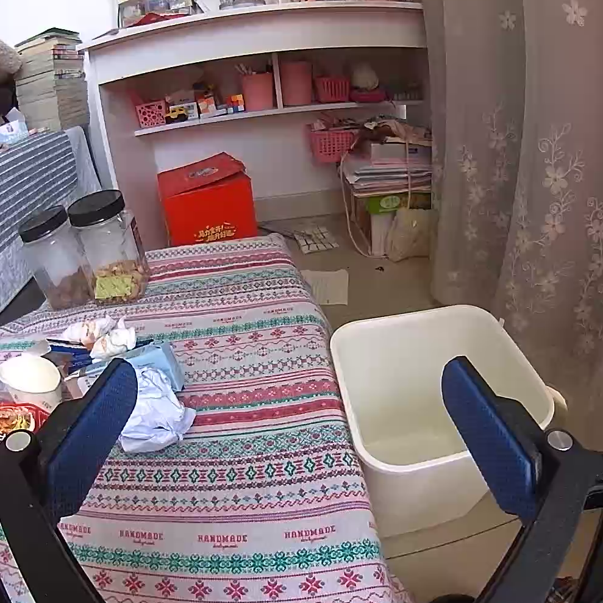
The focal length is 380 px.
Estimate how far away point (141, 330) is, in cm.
49.5
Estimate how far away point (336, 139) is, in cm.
116.6
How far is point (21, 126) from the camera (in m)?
0.84
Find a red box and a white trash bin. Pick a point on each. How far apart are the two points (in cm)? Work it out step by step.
Red box: at (208, 199), depth ≈ 99.9 cm
White trash bin: at (425, 480), depth ≈ 29.0 cm
Offset in the image plane ≈ 50.9 cm
Depth offset = 99.9 - 29.0 = 70.9 cm
Distance = √(offset in the image plane² + depth offset²) = √(50.9² + 70.9²) = 87.3 cm
